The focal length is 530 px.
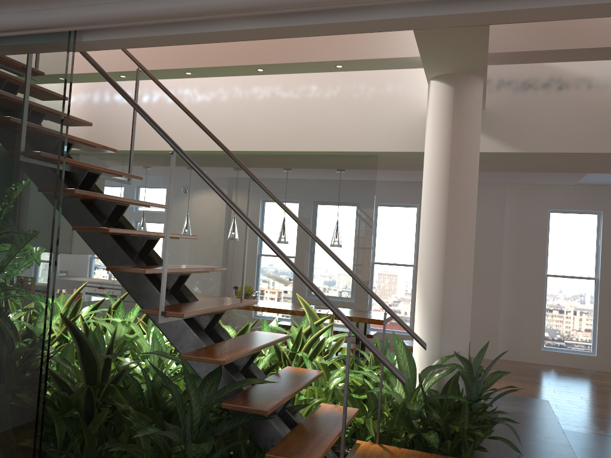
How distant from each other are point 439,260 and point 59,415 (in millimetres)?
2114

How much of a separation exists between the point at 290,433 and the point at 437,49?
204 cm

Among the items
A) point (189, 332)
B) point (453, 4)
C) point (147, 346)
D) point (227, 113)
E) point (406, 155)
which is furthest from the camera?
point (227, 113)

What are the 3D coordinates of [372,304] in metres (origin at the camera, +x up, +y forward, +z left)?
(-1.26, 8.85, -1.11)

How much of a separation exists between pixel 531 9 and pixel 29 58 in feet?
6.27

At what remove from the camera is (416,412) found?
280 centimetres

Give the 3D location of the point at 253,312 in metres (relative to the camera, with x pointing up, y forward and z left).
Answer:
(-0.71, 4.47, 0.44)

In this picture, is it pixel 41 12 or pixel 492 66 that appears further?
pixel 492 66

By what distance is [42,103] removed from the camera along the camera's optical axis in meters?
2.14

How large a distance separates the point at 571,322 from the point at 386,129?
5.56 meters

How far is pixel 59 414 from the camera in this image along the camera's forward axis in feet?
7.74

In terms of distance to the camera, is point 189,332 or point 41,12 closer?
point 41,12

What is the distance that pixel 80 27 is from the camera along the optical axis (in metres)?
2.06

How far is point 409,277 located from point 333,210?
4726 millimetres

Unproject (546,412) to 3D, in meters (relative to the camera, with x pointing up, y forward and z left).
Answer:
(-1.39, 3.99, -1.82)

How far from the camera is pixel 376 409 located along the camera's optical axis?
2.92 metres

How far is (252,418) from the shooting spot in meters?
2.23

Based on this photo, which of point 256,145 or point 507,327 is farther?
point 507,327

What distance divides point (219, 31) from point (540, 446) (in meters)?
2.99

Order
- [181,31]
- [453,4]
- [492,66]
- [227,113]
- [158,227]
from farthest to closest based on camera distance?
1. [158,227]
2. [227,113]
3. [492,66]
4. [181,31]
5. [453,4]

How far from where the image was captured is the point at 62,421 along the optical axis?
2372mm

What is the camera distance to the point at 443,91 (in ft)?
10.3

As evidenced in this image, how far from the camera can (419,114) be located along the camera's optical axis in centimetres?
398
